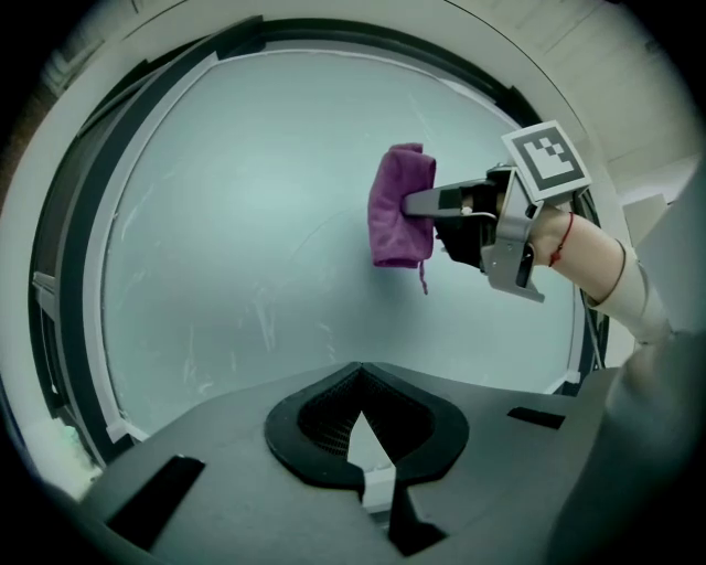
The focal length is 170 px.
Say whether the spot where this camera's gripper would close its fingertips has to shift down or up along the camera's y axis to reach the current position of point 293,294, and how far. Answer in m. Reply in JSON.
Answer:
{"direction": "up", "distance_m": 0.037}

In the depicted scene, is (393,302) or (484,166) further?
(484,166)

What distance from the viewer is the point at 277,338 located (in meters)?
0.219

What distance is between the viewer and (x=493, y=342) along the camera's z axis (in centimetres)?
28.6

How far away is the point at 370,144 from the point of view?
10.65 inches

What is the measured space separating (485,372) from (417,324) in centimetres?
22.1

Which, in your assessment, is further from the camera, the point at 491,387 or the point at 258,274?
the point at 491,387

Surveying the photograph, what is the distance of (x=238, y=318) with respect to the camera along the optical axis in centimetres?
21.1

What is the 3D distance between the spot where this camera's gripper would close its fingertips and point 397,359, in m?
0.164

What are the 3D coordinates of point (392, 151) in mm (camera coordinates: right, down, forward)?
(41, -144, 153)

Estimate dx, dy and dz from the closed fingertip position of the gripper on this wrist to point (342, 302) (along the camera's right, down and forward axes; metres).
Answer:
(-0.026, -0.023, 0.129)

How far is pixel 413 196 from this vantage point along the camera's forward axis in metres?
0.166

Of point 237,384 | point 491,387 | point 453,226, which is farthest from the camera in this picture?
point 491,387

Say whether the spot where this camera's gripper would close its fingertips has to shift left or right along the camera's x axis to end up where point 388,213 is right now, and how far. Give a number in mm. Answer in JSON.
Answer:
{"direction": "right", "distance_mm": 30}

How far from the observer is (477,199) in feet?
0.410

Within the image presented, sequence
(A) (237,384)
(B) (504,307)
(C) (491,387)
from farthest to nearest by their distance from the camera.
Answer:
(B) (504,307) > (C) (491,387) > (A) (237,384)

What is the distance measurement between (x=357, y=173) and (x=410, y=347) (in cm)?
30.6

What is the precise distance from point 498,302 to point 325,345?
36.1cm

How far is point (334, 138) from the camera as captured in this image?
0.259 meters

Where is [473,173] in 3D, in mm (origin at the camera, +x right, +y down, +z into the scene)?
(292, -267, 316)

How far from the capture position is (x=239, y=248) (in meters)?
0.219

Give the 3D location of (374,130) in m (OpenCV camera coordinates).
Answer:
(0.041, -0.317, 0.276)

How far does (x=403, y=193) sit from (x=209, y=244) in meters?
0.290

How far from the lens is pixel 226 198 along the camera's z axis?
219 millimetres

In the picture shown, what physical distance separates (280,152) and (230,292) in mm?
255

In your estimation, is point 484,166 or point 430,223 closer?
point 430,223

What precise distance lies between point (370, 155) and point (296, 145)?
0.138m
